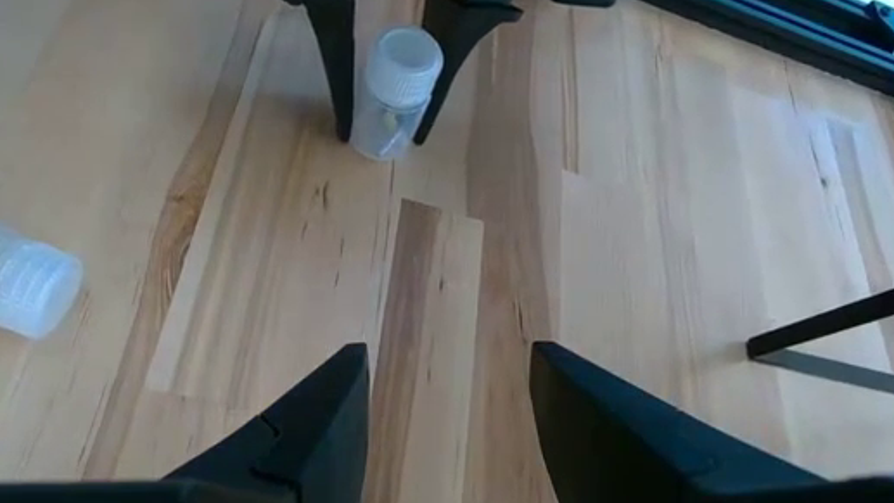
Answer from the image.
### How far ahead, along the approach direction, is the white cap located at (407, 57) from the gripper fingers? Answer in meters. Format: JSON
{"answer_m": 0.143}

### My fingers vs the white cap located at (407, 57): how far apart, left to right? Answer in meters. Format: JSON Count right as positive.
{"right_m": -0.010}

